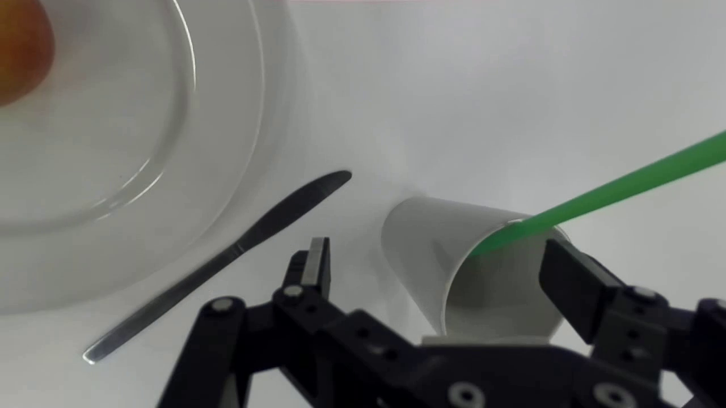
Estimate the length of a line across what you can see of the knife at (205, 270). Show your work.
Physical size ≈ 20.3 cm
Endpoints: (84, 358), (344, 170)
Size in pixels = √((344 − 84)² + (358 − 170)²) = 321 px
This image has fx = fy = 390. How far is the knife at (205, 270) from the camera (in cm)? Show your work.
Depth = focal length × physical size ÷ size in pixels = 390 × 20.3 ÷ 321 = 24.7 cm
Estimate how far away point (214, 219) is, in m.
0.227
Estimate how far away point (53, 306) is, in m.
0.211
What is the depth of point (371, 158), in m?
0.273
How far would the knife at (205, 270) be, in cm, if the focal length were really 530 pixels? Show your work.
Depth = focal length × physical size ÷ size in pixels = 530 × 20.3 ÷ 321 = 33.5 cm
